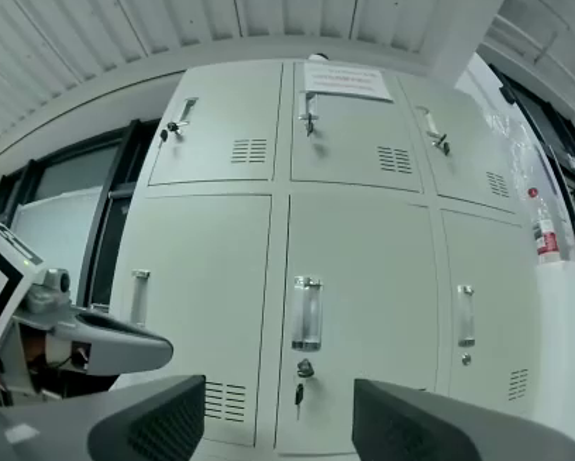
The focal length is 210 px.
[INFO] measured depth of the spot at (x=288, y=214): 36 centimetres
[INFO] distance camera to the spot at (x=144, y=106): 142 centimetres
[INFO] sensor-to-spot at (x=240, y=109) distance: 47 centimetres
[INFO] Euclidean distance the spot at (x=240, y=109) to the spot at (x=351, y=134): 25 centimetres
